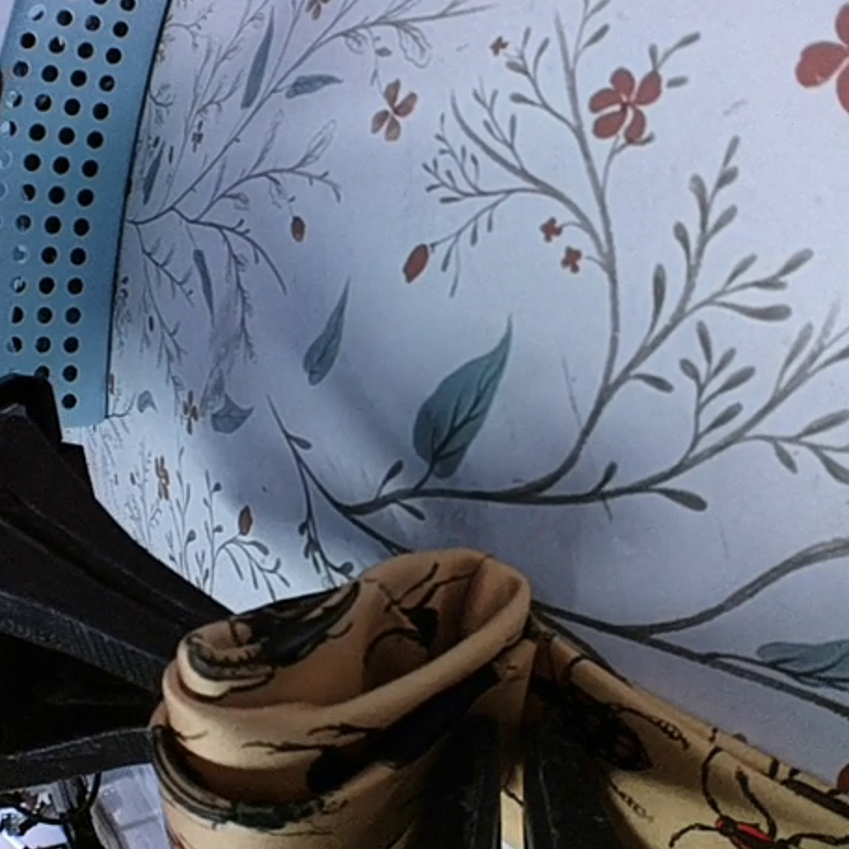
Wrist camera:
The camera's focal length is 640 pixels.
* **lateral gap to the fabric @ (283, 769):** 1.1 inches left
